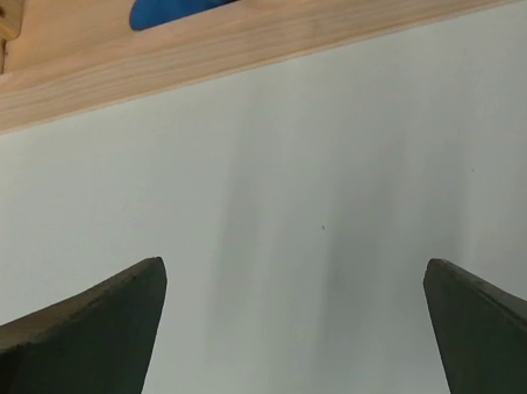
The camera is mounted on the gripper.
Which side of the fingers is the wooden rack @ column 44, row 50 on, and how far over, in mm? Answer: 231 mm to the left, more or less.
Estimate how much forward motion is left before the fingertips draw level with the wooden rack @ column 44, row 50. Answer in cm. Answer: 29.8 cm from the fingertips.
